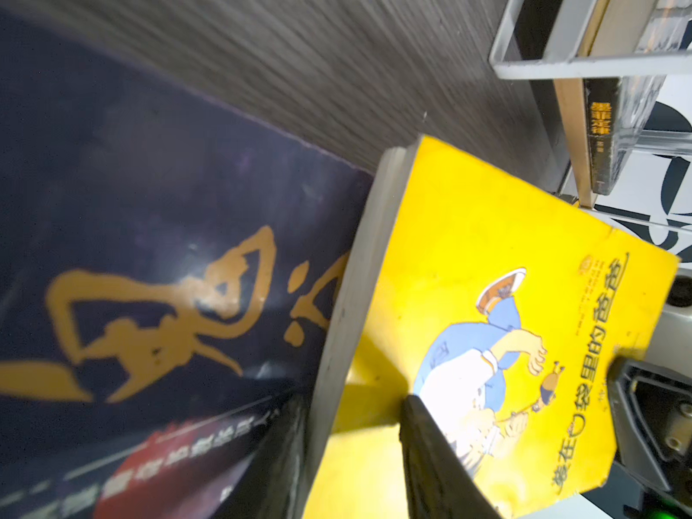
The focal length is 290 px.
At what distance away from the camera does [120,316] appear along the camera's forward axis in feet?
0.164

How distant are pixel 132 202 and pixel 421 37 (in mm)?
106

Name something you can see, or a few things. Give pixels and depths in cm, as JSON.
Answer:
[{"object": "yellow cover", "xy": [488, 269], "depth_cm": 9.4}]

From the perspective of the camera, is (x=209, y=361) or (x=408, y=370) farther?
(x=408, y=370)

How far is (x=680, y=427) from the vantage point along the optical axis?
171 millimetres

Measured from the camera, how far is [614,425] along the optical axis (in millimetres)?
167

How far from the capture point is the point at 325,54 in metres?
0.078

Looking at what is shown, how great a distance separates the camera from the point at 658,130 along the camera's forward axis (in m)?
0.590

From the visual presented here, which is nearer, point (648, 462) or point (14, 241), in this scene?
point (14, 241)

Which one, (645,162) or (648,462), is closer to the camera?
(648,462)

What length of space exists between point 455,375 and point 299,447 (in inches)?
2.12

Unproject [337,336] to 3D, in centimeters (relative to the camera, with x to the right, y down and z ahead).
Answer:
(-0.2, 2.1, 8.7)

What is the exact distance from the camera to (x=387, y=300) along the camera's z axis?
0.080 m

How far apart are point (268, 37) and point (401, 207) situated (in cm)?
4.9

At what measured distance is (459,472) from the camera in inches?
2.52

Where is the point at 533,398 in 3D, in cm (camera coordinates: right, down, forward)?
(8.0, 5.5, 12.4)

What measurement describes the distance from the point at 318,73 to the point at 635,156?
0.887 meters

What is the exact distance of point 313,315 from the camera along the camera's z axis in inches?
3.44
